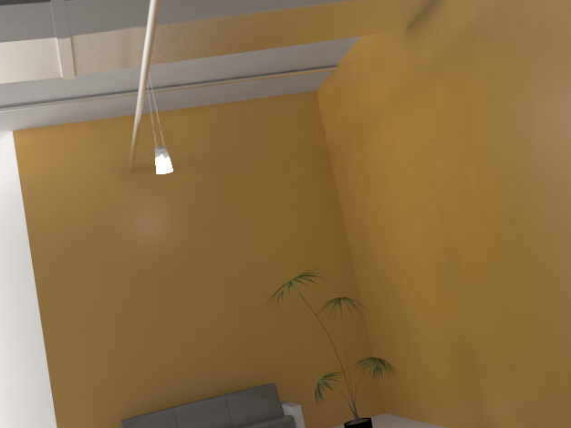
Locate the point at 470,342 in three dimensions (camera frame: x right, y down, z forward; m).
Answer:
(1.81, 1.26, 7.91)

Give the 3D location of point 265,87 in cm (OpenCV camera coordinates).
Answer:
(-26, -168, 1068)

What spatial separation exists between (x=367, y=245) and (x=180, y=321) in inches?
101

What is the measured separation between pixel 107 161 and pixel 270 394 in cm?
362

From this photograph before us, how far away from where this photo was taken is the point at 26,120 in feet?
33.1

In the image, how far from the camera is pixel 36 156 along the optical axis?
34.2ft

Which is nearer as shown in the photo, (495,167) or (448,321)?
(495,167)

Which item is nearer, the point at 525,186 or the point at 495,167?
the point at 525,186

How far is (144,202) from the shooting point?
10.6 metres

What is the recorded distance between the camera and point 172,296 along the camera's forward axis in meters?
10.5

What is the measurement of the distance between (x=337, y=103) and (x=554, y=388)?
17.0ft

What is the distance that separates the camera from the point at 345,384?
10.8 m

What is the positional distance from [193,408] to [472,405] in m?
3.52

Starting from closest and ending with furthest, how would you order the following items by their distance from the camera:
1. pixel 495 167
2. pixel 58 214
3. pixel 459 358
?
pixel 495 167 → pixel 459 358 → pixel 58 214

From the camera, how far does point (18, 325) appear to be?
34.7ft

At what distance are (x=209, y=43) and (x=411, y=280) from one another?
3646 millimetres

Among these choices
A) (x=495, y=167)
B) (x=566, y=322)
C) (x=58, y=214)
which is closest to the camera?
(x=566, y=322)

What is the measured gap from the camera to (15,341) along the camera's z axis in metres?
10.7

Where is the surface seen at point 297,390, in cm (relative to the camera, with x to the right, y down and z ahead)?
(17, 227, 1067)

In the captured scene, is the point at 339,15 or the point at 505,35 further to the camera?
the point at 339,15

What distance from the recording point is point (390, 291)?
9.83 metres

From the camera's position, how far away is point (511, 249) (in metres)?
6.78

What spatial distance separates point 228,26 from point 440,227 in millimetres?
2958
